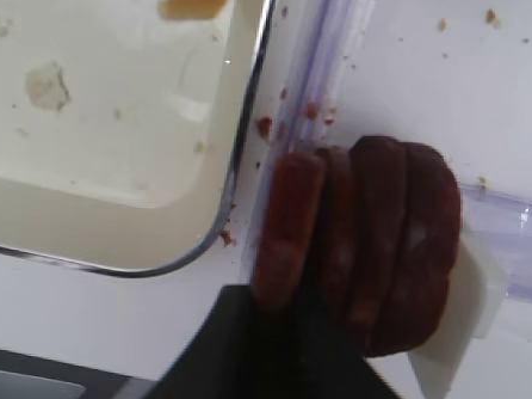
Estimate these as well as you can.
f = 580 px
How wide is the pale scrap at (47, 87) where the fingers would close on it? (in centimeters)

1.1 cm

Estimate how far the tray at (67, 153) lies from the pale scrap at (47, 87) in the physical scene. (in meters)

0.021 m

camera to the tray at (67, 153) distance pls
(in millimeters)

180 mm

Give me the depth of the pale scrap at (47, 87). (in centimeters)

17.1 cm

